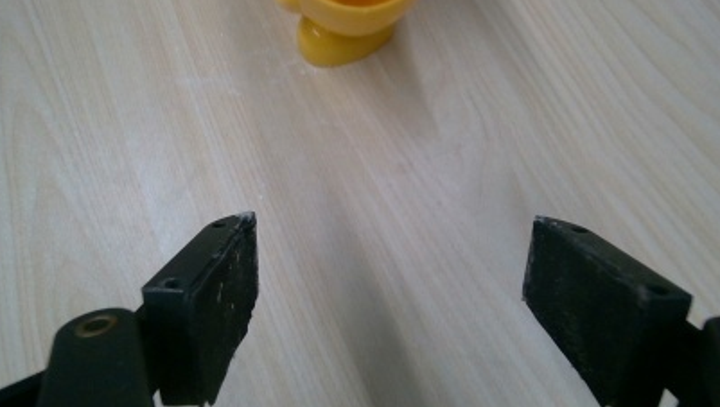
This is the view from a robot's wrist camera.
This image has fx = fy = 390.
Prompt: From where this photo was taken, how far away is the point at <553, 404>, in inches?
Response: 6.1 in.

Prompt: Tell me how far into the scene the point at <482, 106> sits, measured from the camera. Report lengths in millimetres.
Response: 189 mm or so.

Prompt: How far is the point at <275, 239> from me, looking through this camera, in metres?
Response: The point at <275, 239> sits about 0.166 m away.

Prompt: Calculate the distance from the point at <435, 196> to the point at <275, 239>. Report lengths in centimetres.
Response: Roughly 7.3 cm in a straight line.

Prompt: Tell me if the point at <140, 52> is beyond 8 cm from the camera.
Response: yes

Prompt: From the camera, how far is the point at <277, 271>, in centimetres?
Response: Roughly 16.2 cm from the viewpoint.

